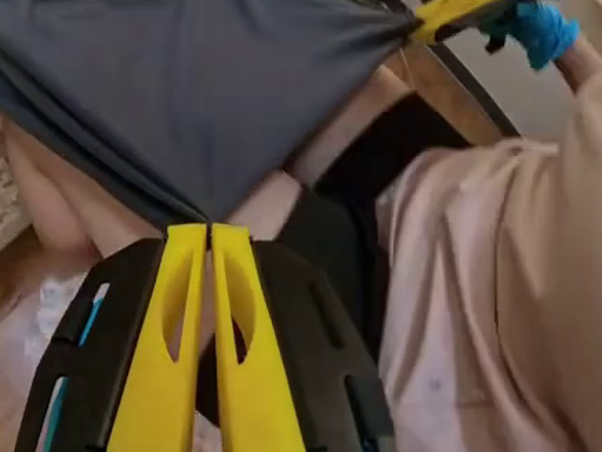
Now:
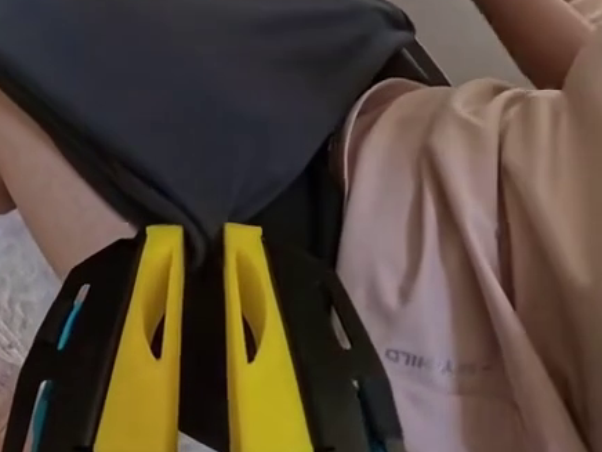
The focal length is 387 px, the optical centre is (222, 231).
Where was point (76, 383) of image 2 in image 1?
on the gripper
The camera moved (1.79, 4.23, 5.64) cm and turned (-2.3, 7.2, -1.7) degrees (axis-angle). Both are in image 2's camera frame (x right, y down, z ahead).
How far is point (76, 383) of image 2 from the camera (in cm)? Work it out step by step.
In image 1: it moves with the camera, so can't triangulate
Estimated depth ≈ 7.2 cm
